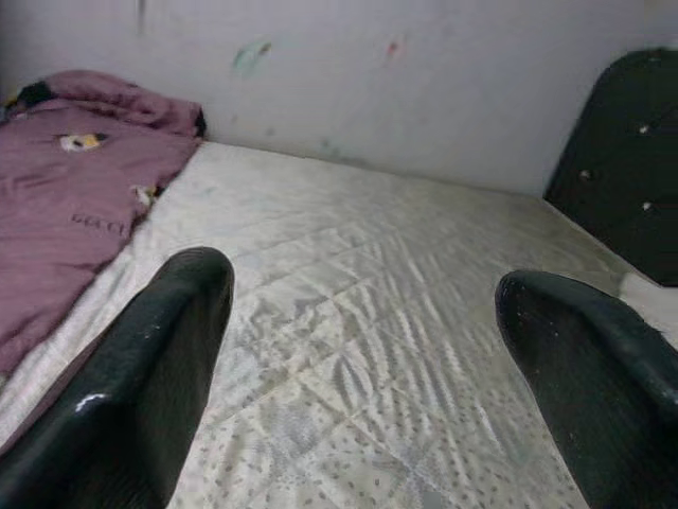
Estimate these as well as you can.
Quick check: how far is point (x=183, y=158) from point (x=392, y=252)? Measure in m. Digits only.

0.613

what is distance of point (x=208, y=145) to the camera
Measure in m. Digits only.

1.299

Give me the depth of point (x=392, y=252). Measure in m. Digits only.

0.955

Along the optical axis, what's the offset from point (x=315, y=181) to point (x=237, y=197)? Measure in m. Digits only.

-0.201

